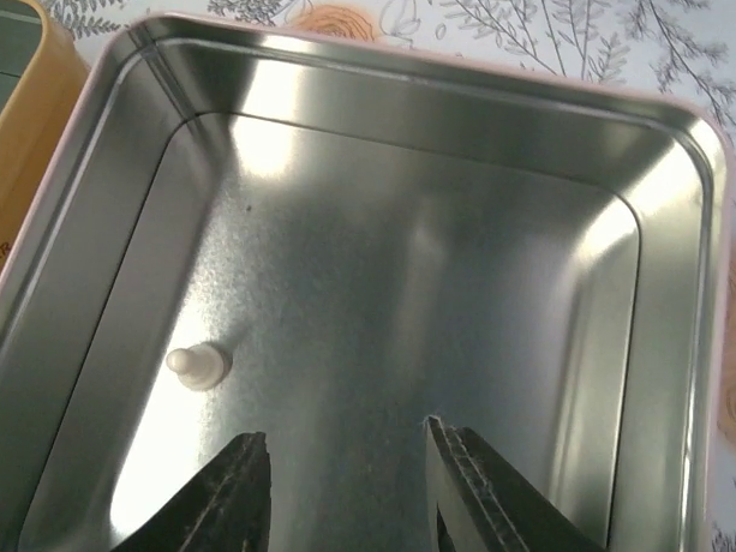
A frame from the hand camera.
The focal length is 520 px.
<question>distance from camera to pixel column 465, row 377?</question>
<answer>17.5cm</answer>
<question>nearer the camera? pixel column 36, row 250 or pixel column 374, row 529</question>
<answer>pixel column 36, row 250</answer>
<question>the camera and pixel column 706, row 319 more than 30cm apart? Yes or no?</question>
<answer>no</answer>
<question>Where along the depth axis is pixel column 431, row 17, counting from the camera?</question>
<answer>22.1cm</answer>
<question>Can you see whether pixel column 542, row 24 or pixel column 286, row 521 is farther from the camera?</question>
<answer>pixel column 542, row 24</answer>
<question>How far apart are pixel column 374, row 529 and pixel column 465, row 377 in real space, point to point?</question>
<answer>5.7cm</answer>
<question>Calculate the distance from pixel column 431, row 17 to pixel column 286, row 521.</question>
<answer>20.5cm</answer>
<question>Estimate the true distance between pixel column 706, row 319 and pixel column 36, row 250.</question>
<answer>17.9cm</answer>
